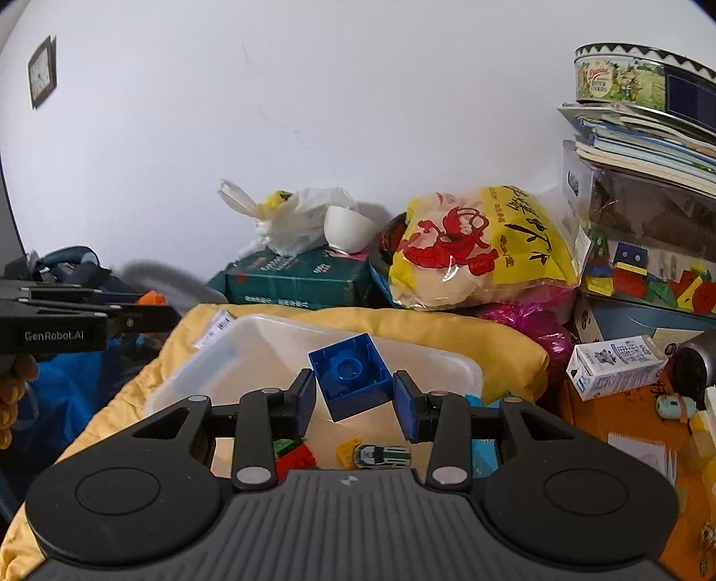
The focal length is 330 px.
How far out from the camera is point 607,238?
0.33m

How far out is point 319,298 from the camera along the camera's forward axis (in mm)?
560

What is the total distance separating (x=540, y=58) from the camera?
1.286ft

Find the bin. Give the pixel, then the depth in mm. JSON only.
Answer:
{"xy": [201, 362], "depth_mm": 319}

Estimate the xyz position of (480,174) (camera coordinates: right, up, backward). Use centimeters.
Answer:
(22.9, 23.1, -55.1)

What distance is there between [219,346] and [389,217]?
0.44 m

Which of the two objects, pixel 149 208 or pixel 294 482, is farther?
pixel 149 208

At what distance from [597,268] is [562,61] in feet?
1.24

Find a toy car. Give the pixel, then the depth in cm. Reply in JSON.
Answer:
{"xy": [383, 455], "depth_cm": 32.0}

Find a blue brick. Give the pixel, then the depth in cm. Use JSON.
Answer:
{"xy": [351, 375], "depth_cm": 13.4}

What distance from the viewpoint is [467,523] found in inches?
1.69

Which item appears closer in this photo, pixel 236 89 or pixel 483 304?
pixel 483 304

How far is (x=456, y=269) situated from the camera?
38.9 cm

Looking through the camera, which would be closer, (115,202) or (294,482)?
(294,482)

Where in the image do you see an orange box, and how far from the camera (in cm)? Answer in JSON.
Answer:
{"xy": [627, 424], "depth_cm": 22.6}

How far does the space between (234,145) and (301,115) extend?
185 mm

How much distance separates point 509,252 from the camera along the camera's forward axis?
376 millimetres

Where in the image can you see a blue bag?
(67, 389)

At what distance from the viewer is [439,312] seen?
1.460 feet

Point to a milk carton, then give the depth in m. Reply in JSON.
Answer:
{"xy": [613, 364], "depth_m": 0.253}

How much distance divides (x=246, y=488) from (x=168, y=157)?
3.013 ft

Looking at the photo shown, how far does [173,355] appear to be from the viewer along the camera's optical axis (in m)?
0.50

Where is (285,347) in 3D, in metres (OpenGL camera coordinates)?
(-0.080, -0.055, -0.376)
